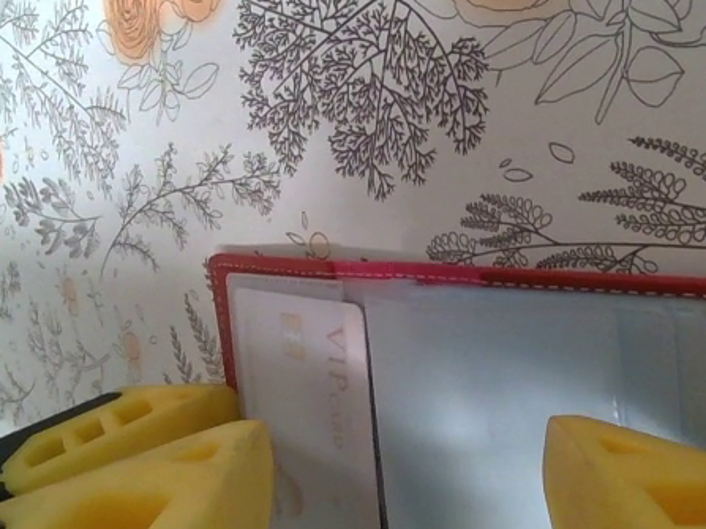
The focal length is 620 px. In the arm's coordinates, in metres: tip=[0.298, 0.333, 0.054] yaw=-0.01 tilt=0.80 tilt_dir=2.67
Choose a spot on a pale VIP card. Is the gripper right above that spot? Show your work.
Pale VIP card: pixel (299, 346)
Where the gripper would land: (526, 379)
Offset right in the picture ≈ -0.067 m
Offset up in the picture ≈ -0.008 m (as if seen from straight overhead; perspective puts the point's pixel above the landing spot)
Picture right, in the arm's axes = (cos(yaw), sin(yaw)) = (cos(-0.01), sin(-0.01)) = (1.000, -0.010)
Picture up, in the arm's axes = (-sin(yaw), cos(yaw)) = (0.010, 1.000)
Move = offset right * picture right + offset up * picture up = -0.067 * (1.000, -0.010) + (-0.008) * (0.010, 1.000) = (-0.067, -0.007) m
Target = tip + move = (0.298, 0.333) + (-0.067, -0.007) = (0.231, 0.326) m
Length of the move = sqrt((-0.067)^2 + (-0.007)^2) = 0.067 m
Lined up (within 0.02 m)? 0.067 >= 0.02, so no
